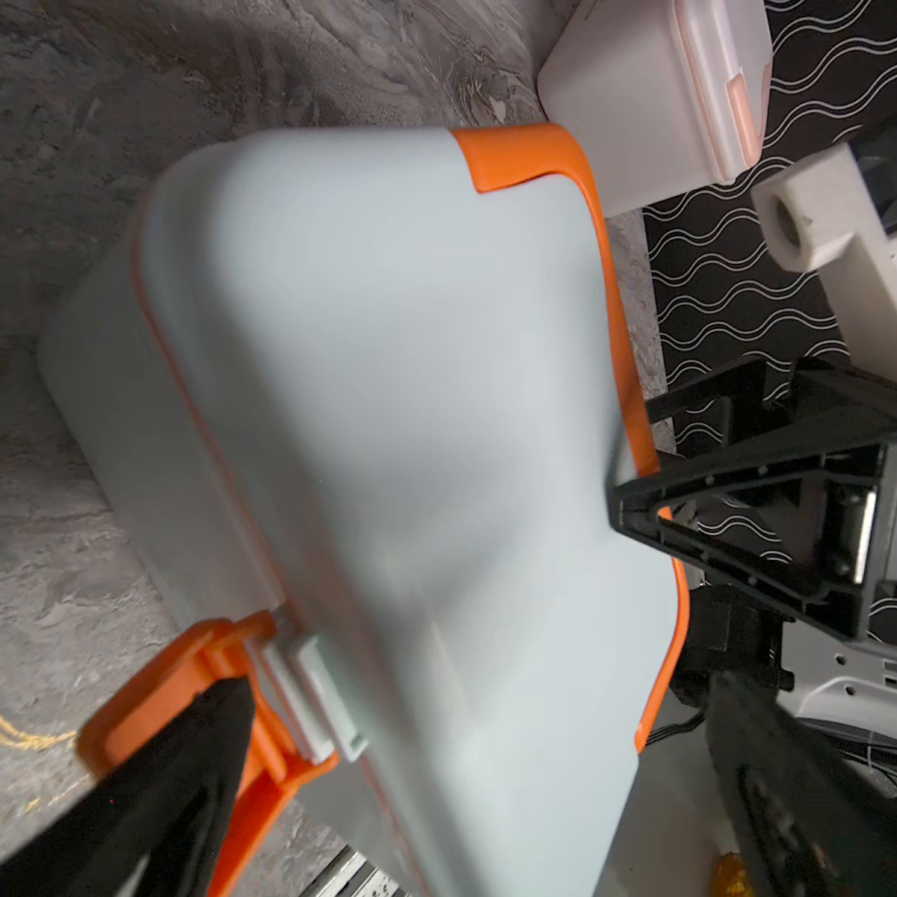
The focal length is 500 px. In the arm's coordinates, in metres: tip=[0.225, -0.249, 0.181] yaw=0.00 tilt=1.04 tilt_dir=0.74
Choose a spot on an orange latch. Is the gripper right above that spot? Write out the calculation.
Orange latch: at (120, 726)
Spot straight below the gripper: (411, 685)
Offset right in the image ≈ -0.046 m
Offset up in the image ≈ 0.000 m
Image right, in the arm's axes = (cos(yaw), sin(yaw)) = (cos(0.00), sin(0.00)) = (1.000, 0.000)
Image up, in the arm's axes = (-sin(yaw), cos(yaw)) = (0.000, 1.000)
Move = offset right * image right + offset up * image up = -0.046 * (1.000, 0.000) + 0.000 * (0.000, 1.000) = (-0.046, 0.000) m
New position = tip + move = (0.225, -0.249) + (-0.046, 0.000) = (0.179, -0.249) m
Distance to move = sqrt((-0.046)^2 + 0.000^2) = 0.046 m
Lined up (within 0.02 m)? 0.046 >= 0.02, so no
